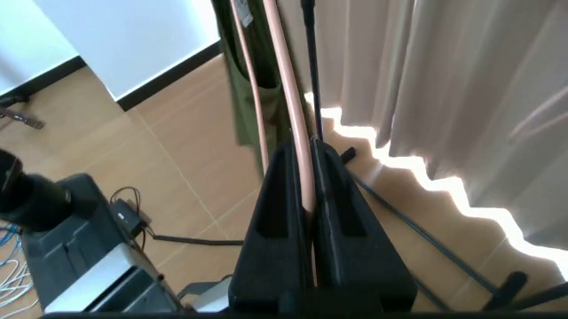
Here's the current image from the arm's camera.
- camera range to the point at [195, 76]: 1.78 m
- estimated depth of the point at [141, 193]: 1.41 m
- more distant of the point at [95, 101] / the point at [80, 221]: the point at [95, 101]
